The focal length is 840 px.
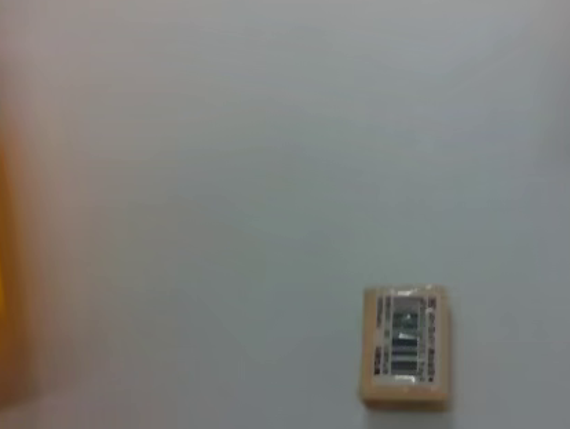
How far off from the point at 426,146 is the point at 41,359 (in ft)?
0.451

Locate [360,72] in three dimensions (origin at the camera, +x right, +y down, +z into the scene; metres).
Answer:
(0.025, -0.047, 0.284)

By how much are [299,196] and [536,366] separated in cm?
8.8

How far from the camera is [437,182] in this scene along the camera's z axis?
0.841ft

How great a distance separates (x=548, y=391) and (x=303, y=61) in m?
0.138

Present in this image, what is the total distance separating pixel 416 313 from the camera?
22.5 cm

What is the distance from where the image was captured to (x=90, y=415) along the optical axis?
24.7 cm

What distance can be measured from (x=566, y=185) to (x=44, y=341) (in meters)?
0.165

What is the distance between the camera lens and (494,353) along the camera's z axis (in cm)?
22.7

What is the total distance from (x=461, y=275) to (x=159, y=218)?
0.328 ft

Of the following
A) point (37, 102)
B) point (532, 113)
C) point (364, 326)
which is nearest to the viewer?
point (364, 326)

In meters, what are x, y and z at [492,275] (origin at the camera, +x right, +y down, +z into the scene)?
(0.058, 0.017, 0.238)

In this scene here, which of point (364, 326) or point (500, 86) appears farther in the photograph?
point (500, 86)

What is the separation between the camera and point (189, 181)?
280 mm

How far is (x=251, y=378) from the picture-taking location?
9.46 inches

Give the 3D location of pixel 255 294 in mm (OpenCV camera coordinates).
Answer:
(-9, 24, 253)

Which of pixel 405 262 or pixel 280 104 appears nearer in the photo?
pixel 405 262

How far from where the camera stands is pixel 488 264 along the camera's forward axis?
24.0 cm

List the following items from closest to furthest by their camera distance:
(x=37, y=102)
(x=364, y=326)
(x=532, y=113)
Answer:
1. (x=364, y=326)
2. (x=532, y=113)
3. (x=37, y=102)

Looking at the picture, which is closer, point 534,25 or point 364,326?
point 364,326

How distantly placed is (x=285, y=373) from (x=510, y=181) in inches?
3.41

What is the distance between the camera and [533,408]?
217mm

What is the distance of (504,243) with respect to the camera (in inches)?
9.51
